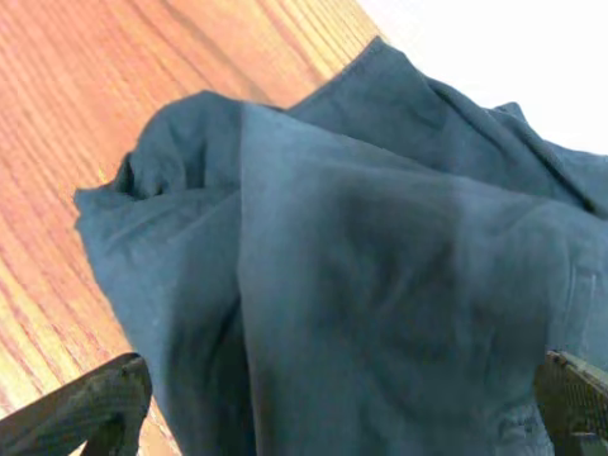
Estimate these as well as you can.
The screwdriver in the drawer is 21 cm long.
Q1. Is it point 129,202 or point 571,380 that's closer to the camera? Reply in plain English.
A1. Point 571,380, it seems.

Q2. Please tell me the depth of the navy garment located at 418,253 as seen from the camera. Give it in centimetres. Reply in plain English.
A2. It's about 24.3cm away.

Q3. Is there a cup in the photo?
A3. No, there isn't.

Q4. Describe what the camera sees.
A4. A dark blue-grey piece of fabric lies folded and rumpled on a surface with a wood-grain pattern. Dark gripper parts show at the lower left and lower right edges, and a plain white area fills the upper right corner.

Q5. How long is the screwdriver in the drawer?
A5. The screwdriver in the drawer is 21 cm long.

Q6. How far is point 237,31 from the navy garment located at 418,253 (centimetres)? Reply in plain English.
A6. roughly 18.5cm

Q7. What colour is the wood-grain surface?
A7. The wood-grain surface is orange-brown.

